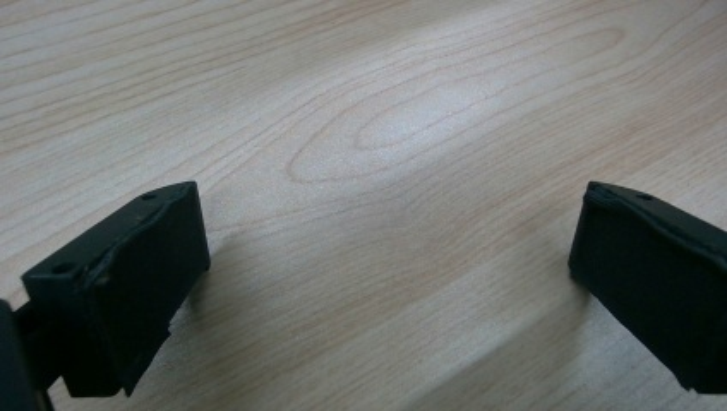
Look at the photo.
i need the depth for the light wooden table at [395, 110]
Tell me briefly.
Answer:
Its depth is about 12.7 cm.
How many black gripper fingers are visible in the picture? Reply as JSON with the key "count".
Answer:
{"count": 2}
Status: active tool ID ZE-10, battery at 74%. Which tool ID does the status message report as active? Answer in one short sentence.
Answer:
The active tool ID is ZE-10.
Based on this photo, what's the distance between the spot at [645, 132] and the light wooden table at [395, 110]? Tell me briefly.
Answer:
approx 8.4 cm
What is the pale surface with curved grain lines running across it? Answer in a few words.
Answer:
A wood-grain tabletop
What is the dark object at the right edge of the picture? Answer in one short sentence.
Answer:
It is a black gripper finger.
